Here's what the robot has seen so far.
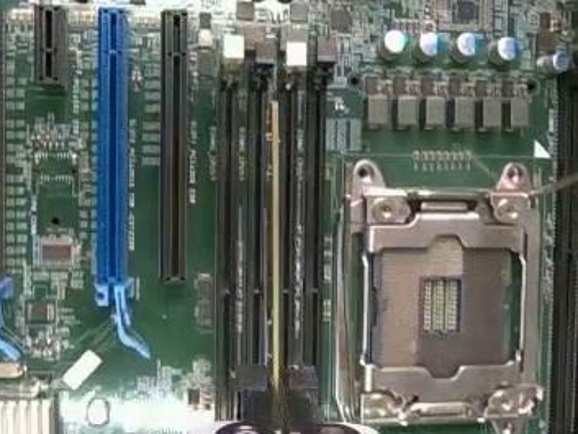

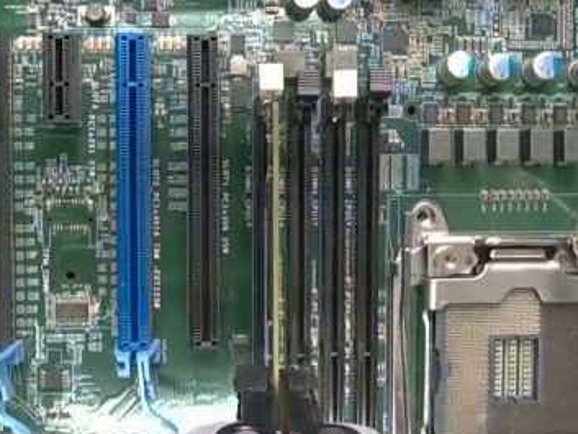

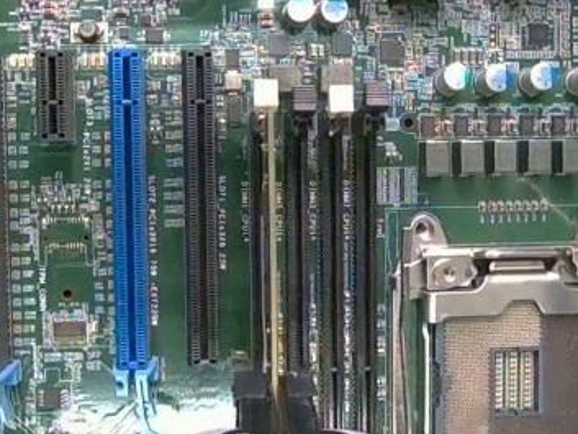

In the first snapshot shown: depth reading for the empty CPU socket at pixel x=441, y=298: 0.238 m.
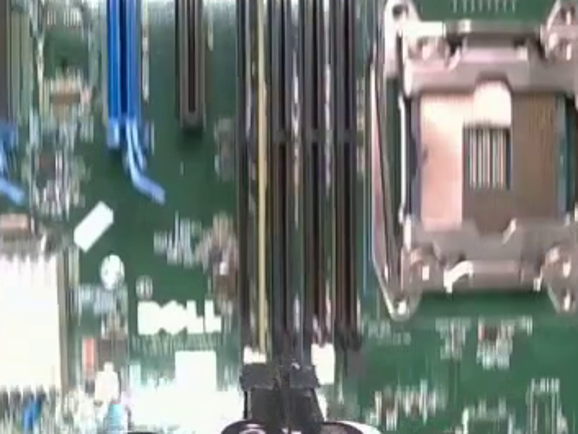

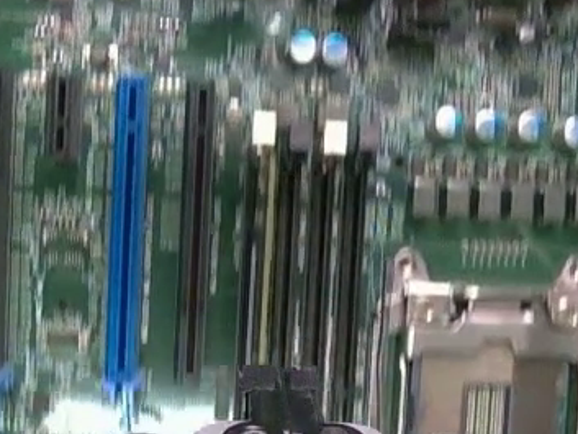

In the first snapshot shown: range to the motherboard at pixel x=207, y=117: 0.220 m.
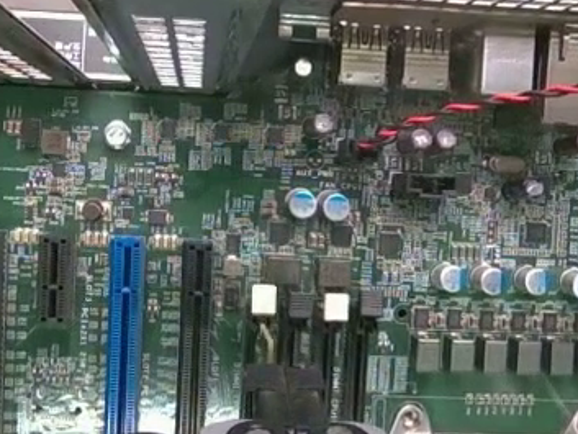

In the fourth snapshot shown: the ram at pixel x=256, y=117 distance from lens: 0.203 m.
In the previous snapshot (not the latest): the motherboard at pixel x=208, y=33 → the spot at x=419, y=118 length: 0.071 m.
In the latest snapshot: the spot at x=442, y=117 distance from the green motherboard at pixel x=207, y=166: 0.073 m.
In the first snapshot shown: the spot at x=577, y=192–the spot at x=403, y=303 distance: 0.078 m.
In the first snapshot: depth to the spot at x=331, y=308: 0.232 m.
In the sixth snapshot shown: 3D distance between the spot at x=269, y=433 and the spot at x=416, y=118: 0.104 m.
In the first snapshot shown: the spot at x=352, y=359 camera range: 0.234 m.
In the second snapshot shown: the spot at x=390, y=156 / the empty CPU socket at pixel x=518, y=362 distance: 0.076 m.
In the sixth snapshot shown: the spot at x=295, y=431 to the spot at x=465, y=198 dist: 0.109 m.
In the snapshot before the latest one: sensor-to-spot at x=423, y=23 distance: 0.192 m.
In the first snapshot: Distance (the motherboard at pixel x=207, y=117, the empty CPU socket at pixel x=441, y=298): 0.106 m.
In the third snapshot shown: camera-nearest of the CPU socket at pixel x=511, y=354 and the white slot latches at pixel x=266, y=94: The white slot latches.
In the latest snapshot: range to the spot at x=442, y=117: 0.198 m.
